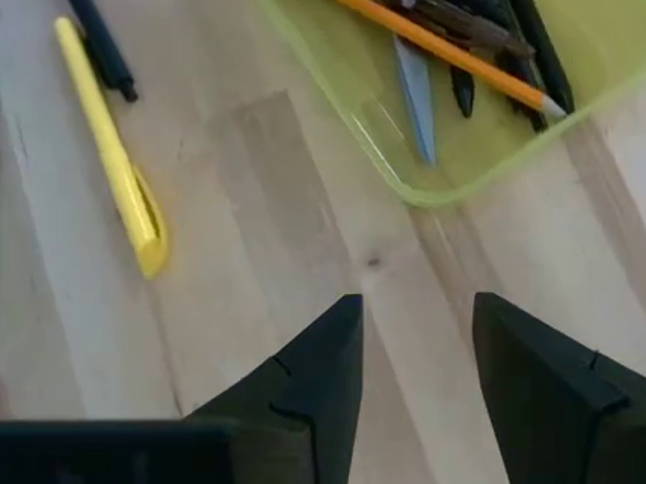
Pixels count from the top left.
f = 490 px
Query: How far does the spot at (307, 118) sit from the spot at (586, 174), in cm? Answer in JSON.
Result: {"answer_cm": 13.4}
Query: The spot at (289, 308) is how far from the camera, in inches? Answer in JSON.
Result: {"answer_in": 8.9}
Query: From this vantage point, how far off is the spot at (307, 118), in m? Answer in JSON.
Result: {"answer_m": 0.238}
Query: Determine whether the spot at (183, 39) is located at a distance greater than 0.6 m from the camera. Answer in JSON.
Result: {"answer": false}
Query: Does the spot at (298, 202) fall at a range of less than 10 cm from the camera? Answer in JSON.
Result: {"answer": false}
